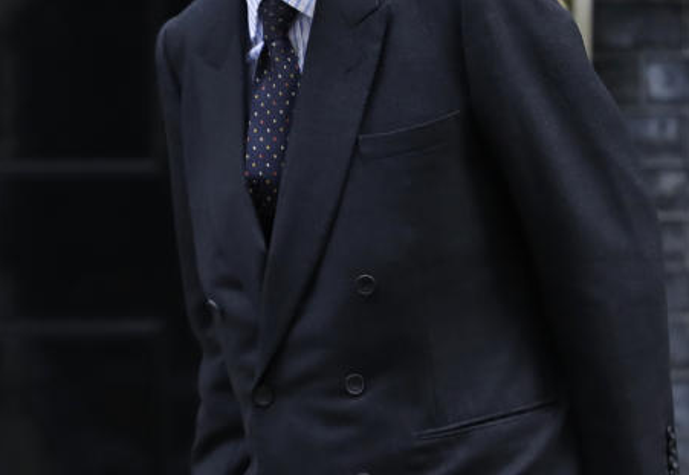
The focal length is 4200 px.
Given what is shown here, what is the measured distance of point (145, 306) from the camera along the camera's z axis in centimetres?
885

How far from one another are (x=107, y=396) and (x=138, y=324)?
17cm

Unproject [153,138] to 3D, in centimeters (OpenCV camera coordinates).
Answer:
(-40, -21, 886)

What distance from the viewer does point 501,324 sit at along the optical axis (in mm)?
4882

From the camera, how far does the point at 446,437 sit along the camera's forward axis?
478 centimetres

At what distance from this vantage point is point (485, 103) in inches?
189

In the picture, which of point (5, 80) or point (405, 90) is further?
point (5, 80)

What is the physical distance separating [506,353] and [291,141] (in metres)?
0.35

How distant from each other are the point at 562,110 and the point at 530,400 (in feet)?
1.16

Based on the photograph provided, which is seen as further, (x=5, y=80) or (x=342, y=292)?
(x=5, y=80)

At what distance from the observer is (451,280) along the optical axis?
4812mm

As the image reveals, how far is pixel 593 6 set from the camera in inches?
335

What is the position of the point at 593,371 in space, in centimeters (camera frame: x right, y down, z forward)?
(29, 15, 484)

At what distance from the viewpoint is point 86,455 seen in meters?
8.86

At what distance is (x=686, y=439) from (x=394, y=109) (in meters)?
3.84

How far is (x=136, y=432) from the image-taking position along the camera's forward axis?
887 centimetres

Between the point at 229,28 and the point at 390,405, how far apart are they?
670mm

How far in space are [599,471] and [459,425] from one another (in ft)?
0.77

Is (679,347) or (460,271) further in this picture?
(679,347)

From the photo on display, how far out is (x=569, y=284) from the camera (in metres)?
4.81

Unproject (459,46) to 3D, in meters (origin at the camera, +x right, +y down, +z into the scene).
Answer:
(0.13, -0.22, 4.89)
